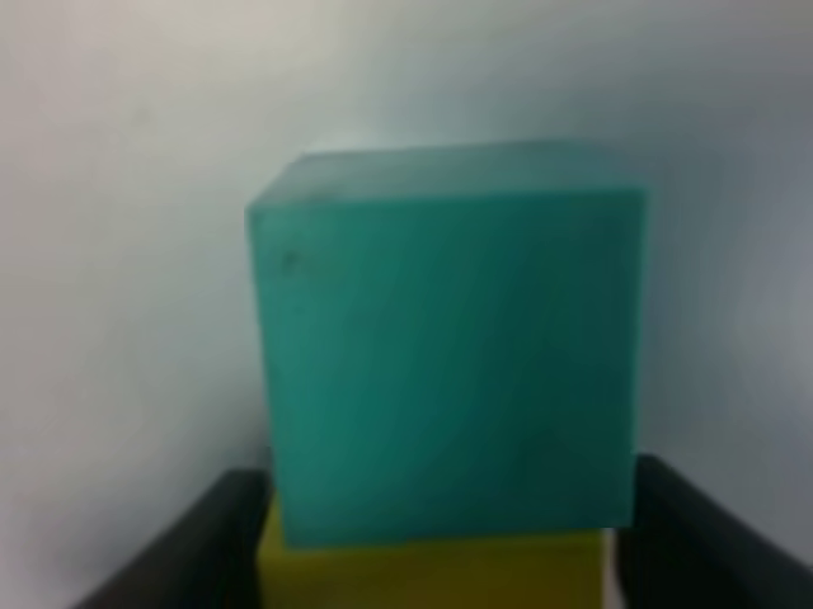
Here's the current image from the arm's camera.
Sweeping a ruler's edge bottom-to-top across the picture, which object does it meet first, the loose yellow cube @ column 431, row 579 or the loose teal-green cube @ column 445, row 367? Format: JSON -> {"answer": "the loose yellow cube"}
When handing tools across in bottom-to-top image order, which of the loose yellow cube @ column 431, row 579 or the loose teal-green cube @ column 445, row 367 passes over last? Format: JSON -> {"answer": "the loose teal-green cube"}
